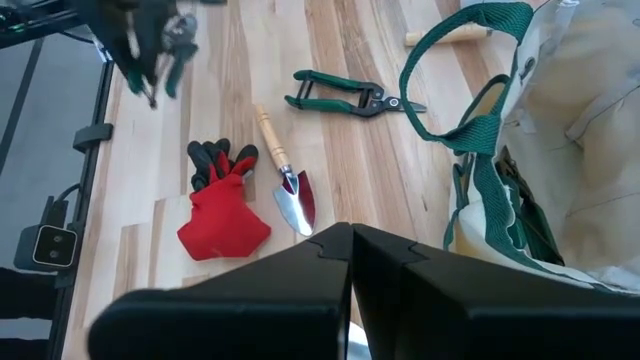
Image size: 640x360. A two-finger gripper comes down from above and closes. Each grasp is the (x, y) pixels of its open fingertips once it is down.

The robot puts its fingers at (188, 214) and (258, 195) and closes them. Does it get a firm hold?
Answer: Yes

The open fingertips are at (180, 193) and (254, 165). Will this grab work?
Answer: Yes

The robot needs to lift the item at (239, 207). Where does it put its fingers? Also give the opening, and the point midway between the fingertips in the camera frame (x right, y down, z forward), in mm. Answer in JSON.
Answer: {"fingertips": [[188, 207], [253, 186]], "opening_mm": 76, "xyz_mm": [-107, 16, 350]}

